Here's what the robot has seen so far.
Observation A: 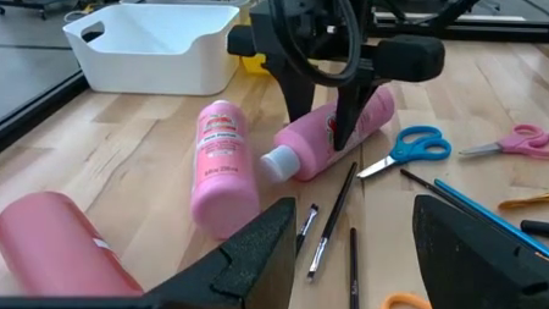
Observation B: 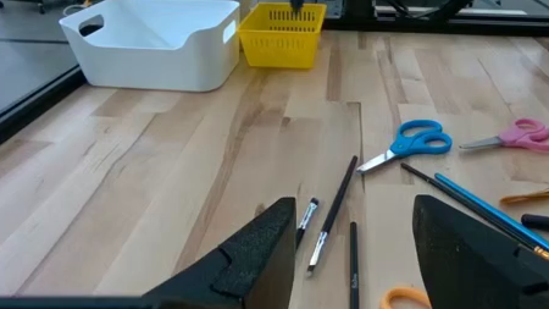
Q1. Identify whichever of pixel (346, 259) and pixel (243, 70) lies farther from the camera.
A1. Pixel (243, 70)

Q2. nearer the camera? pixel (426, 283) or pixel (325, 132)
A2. Pixel (426, 283)

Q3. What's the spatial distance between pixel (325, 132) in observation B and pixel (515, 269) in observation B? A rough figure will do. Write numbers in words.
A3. Thirty-six centimetres

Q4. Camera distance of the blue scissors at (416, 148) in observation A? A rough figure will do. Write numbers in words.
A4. Thirty-eight centimetres

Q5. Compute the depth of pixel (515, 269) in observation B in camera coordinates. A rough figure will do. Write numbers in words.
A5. Six centimetres

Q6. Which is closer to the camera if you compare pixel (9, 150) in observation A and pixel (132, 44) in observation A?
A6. Pixel (9, 150) in observation A

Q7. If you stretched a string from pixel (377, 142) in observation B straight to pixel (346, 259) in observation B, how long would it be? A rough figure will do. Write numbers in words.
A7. Sixteen centimetres

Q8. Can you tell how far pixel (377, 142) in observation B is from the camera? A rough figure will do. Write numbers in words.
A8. Forty centimetres

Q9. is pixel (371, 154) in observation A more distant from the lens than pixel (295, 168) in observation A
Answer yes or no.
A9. Yes

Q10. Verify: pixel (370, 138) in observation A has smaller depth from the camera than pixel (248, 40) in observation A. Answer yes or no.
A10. No

